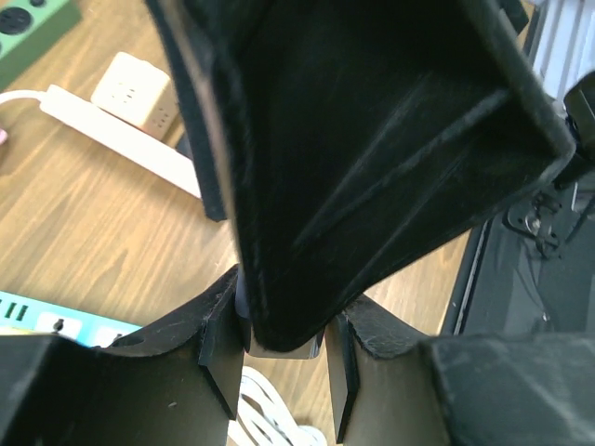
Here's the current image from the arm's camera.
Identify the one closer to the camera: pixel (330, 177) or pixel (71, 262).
pixel (330, 177)

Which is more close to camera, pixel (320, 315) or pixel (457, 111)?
pixel (457, 111)

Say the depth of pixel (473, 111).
6.1 centimetres

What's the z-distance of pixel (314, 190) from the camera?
6.8 centimetres

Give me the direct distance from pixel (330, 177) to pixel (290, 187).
0.8 centimetres

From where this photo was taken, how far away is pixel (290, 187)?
6.6 centimetres

